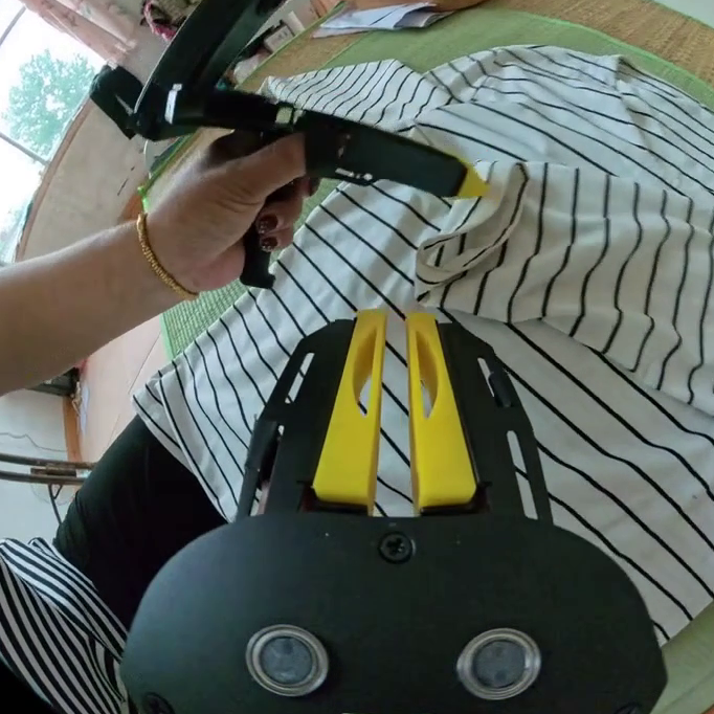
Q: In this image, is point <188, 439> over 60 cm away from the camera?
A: nope
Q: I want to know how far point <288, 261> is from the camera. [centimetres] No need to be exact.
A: It's 32 cm away.
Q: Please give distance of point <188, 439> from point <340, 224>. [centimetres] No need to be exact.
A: roughly 31 cm
